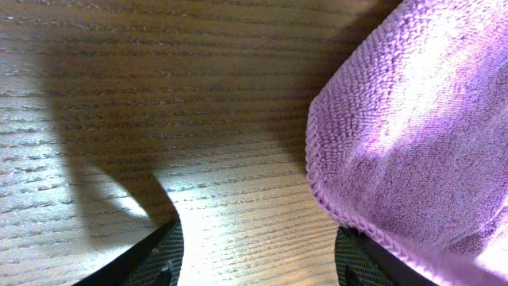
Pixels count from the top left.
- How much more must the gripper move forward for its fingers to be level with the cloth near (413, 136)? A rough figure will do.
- 3 centimeters.
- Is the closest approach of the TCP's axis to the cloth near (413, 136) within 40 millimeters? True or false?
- False.
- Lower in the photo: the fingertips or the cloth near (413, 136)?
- The fingertips.
